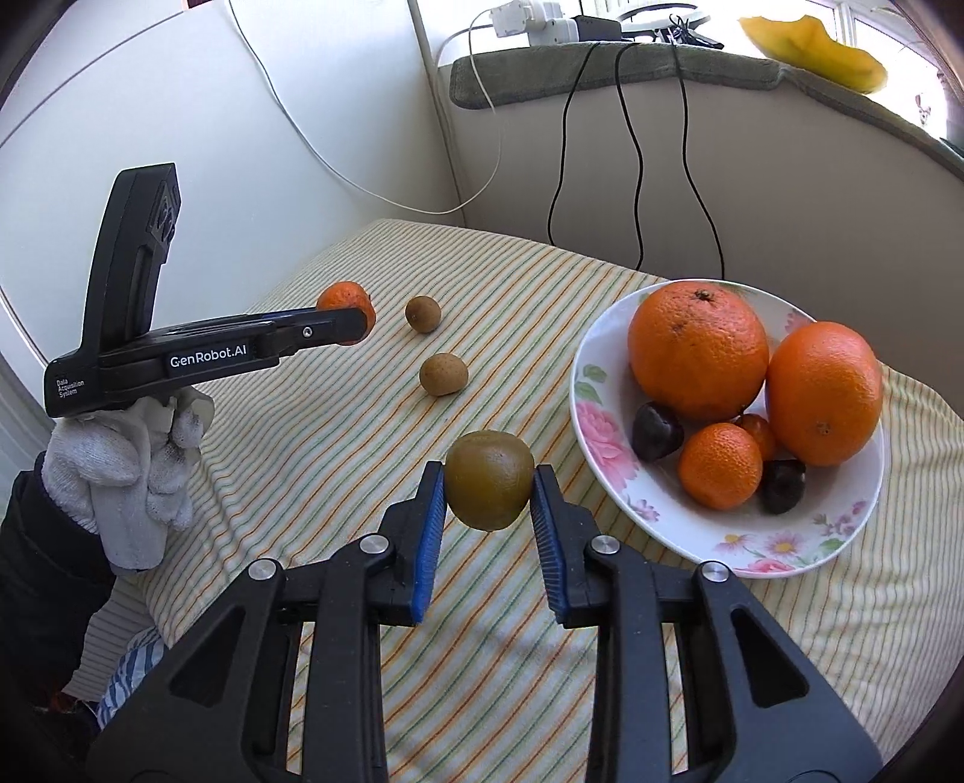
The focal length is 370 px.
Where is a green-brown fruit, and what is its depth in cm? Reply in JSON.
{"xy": [490, 479], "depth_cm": 10.8}
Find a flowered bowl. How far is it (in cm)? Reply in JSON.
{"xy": [609, 445], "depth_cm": 15.0}
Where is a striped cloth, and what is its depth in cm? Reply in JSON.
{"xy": [338, 433], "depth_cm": 21.7}
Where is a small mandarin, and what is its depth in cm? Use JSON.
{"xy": [720, 464], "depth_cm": 12.0}
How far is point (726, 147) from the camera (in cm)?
25.8
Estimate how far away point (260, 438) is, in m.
0.224
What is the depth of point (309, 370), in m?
0.265
